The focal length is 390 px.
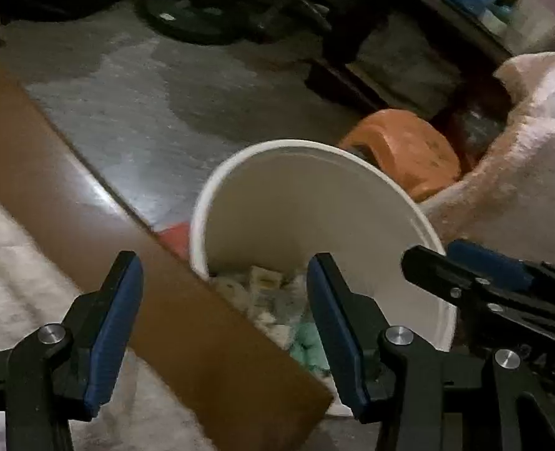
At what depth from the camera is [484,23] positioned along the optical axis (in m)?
0.693

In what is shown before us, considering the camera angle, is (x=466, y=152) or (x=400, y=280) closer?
(x=400, y=280)

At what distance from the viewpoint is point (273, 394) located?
0.171 metres

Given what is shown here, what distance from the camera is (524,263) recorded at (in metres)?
0.193

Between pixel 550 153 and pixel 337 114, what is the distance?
2.390 ft

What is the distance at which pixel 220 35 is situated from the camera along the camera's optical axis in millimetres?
1008

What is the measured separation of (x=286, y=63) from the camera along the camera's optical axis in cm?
109.6

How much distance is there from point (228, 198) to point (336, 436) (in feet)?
1.721

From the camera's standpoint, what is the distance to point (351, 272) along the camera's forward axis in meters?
0.486

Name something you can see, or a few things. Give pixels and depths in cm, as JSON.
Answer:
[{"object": "bin", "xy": [291, 168], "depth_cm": 39.7}, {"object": "brown wooden side board", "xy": [29, 150], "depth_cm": 18.2}]

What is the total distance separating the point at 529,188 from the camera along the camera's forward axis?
16.56 inches

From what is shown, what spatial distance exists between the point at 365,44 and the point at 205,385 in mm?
974

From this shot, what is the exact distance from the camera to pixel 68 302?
132 mm

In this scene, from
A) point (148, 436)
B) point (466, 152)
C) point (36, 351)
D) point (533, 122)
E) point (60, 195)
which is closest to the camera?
point (36, 351)

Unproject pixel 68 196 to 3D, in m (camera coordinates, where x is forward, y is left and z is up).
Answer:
(0.179, 0.109, 0.013)

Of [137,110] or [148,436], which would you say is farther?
[137,110]

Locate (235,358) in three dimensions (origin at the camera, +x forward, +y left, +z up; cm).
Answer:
(17.3, 1.8, -6.3)

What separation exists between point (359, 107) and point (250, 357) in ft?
3.100
